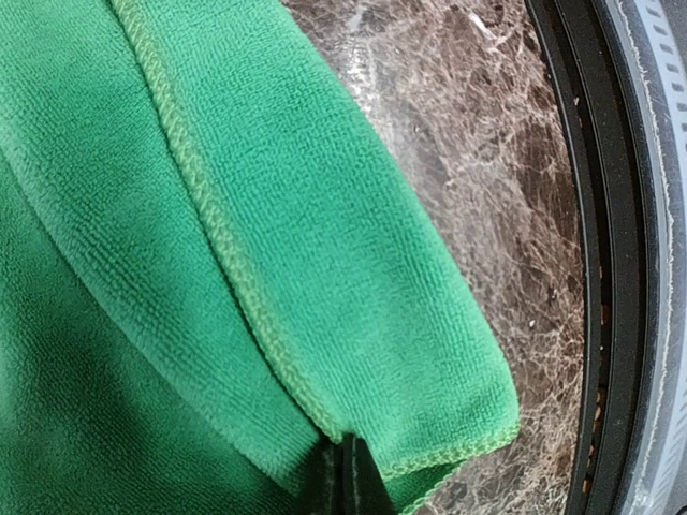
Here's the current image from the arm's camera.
Input: From this vantage point, how far off is the point at column 301, row 318? Use a full sentence.
Output: The estimated depth of the point at column 301, row 318 from the camera is 8.4 centimetres.
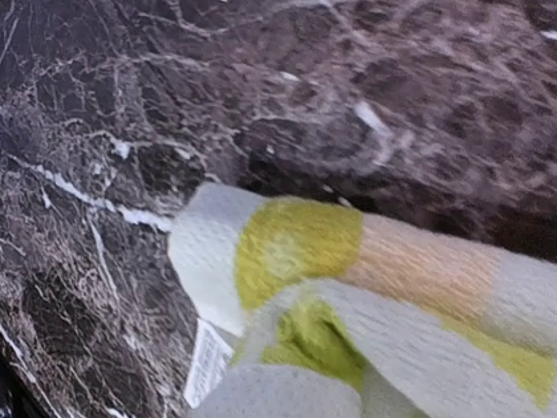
Input: From this vantage point, how far off is the point at column 520, row 52? Use a full sentence.
Output: The estimated depth of the point at column 520, row 52 from the camera is 8.1 centimetres.
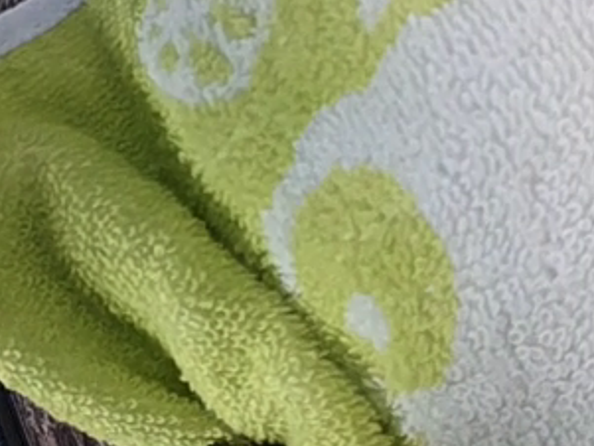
Input: From this vantage point, how far off is the point at column 287, row 391? Use a full sentence.
Output: The estimated depth of the point at column 287, row 391 from the camera is 8.1 centimetres.
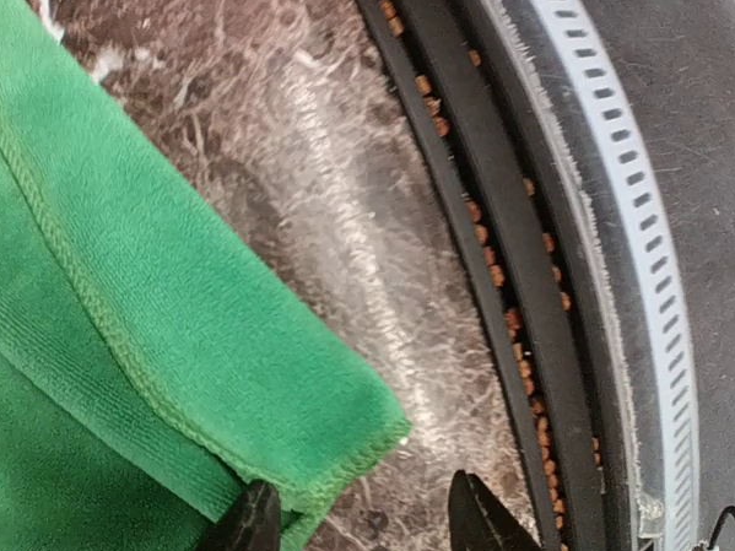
Input: From this vantage point, how far off is the point at column 239, row 412? Use a full sentence.
Output: The estimated depth of the point at column 239, row 412 from the camera is 10.8 centimetres.
